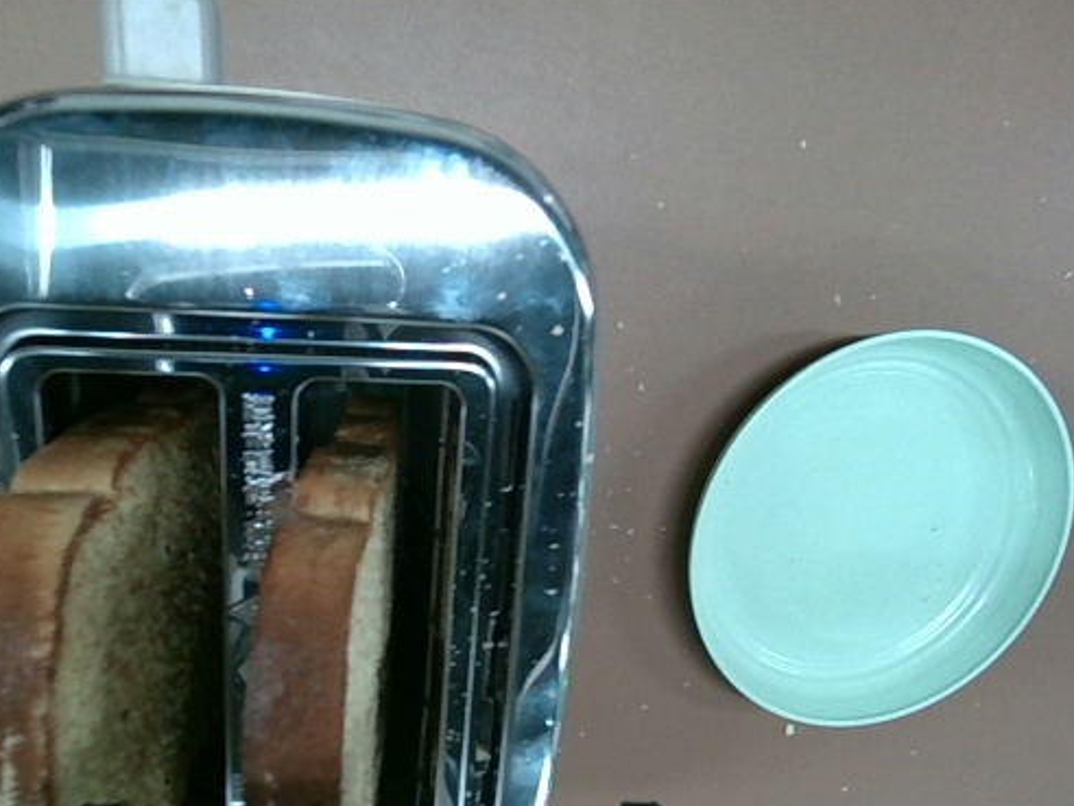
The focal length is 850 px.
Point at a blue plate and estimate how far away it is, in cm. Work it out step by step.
Position in the image: (885, 525)
Opposite edges: (730, 680), (1034, 376)
Size in pixels = √((1034 - 730)² + (680 - 376)²) = 430 px
Physical size ≈ 19.8 cm
Distance = focal length × physical size / size in pixels = 850 × 19.8 / 430 = 39.1 cm
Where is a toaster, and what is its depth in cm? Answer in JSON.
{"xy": [282, 252], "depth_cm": 16.9}
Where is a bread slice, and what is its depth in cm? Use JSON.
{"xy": [326, 579], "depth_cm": 15.8}
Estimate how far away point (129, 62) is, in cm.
19.5
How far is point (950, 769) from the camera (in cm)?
48.2
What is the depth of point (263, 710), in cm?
15.1
